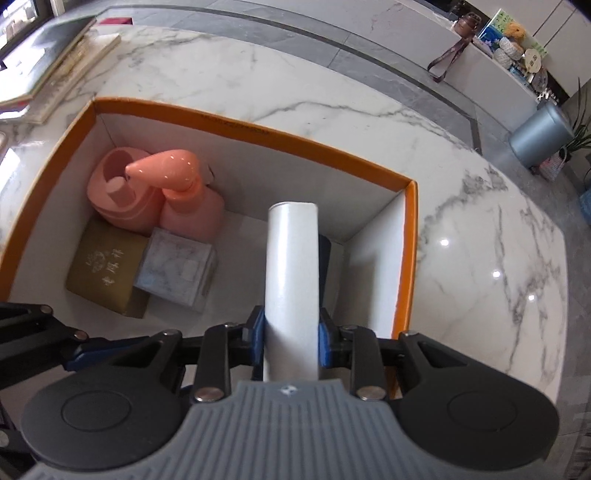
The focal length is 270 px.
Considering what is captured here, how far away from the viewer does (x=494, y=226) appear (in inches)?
12.23

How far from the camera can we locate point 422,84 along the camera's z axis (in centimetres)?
107.1

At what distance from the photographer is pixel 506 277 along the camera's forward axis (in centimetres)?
28.8

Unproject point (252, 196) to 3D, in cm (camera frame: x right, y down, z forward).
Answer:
(-2.9, -3.9, 20.5)

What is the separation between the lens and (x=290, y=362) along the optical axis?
0.117 meters

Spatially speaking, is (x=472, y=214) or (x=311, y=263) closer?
(x=311, y=263)

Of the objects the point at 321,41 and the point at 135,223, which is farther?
the point at 321,41

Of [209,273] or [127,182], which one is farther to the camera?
[209,273]

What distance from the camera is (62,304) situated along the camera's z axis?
6.03 inches

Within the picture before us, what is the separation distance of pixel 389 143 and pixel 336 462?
0.339 metres

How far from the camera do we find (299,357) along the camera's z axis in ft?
0.385

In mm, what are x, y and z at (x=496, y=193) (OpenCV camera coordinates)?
(319, -86, 335)

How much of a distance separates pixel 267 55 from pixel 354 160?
0.304 metres

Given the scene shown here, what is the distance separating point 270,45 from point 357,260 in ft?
3.754

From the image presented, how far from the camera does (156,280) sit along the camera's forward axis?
168 mm

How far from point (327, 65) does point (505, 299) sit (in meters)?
1.074

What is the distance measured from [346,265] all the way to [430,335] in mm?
117

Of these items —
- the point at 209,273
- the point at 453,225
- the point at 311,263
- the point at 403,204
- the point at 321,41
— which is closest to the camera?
the point at 311,263

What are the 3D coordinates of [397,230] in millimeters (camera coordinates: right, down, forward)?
(62, -11, 152)

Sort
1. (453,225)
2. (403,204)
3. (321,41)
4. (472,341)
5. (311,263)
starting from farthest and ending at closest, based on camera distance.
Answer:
(321,41) > (453,225) > (472,341) > (403,204) > (311,263)

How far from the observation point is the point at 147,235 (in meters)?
0.184

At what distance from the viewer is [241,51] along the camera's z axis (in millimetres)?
323

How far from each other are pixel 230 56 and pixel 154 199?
0.922 ft
